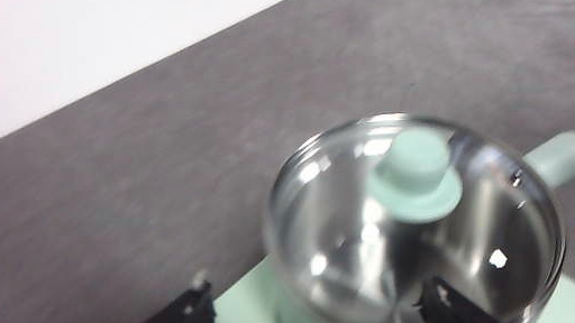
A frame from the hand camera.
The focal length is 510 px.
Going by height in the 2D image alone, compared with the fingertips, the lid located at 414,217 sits higher.
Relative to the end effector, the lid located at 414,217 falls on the right.
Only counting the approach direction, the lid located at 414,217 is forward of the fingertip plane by 12 cm.
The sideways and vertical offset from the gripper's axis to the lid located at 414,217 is 5 cm to the right and 4 cm down.
